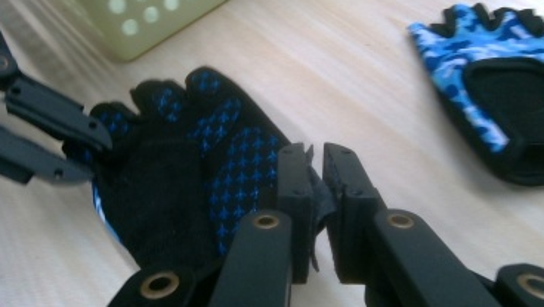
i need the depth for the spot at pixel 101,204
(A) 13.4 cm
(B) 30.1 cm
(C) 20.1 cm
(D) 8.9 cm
A

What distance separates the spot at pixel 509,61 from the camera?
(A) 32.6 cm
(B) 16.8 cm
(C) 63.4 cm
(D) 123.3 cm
B

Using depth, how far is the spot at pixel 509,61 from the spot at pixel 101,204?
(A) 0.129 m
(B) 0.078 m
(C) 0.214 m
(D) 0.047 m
C

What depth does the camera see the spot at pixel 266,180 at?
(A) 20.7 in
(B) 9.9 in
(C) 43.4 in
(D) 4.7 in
D

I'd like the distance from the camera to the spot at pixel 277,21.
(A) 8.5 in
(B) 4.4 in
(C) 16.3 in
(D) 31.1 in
A

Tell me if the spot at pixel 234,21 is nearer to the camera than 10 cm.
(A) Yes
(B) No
B

